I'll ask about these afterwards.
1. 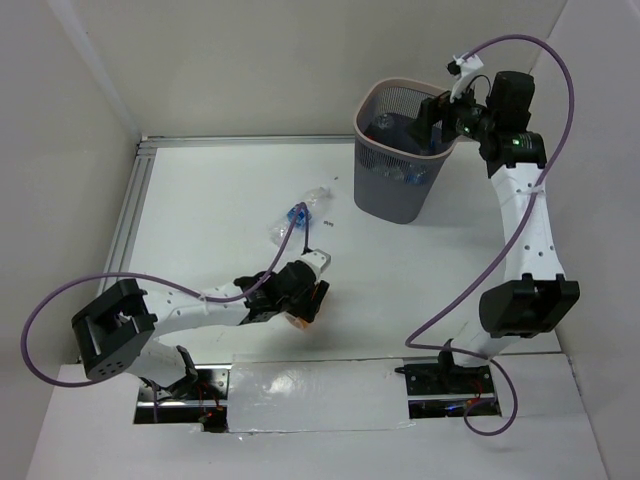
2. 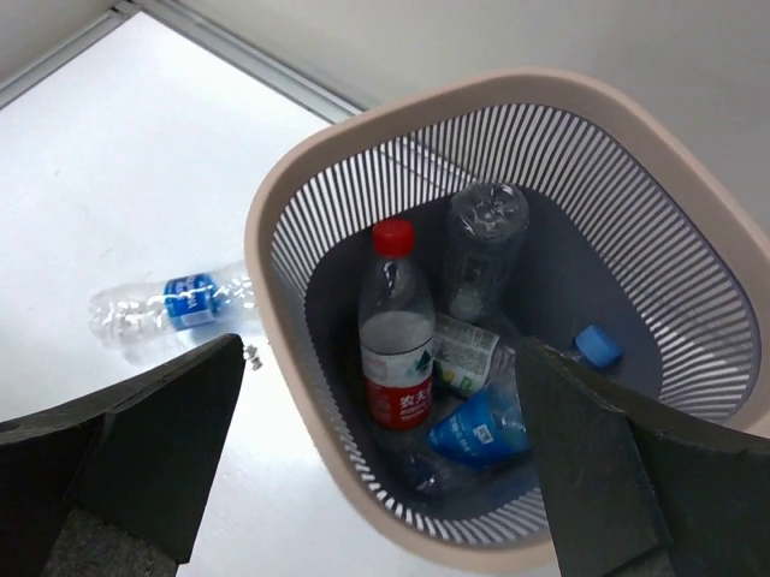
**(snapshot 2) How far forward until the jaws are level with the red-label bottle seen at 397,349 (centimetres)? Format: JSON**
{"estimate_cm": 12.8}

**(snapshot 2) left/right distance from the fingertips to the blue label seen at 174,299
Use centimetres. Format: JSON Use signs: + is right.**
{"right_cm": -22.6}

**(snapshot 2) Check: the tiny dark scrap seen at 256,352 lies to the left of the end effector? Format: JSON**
{"estimate": true}

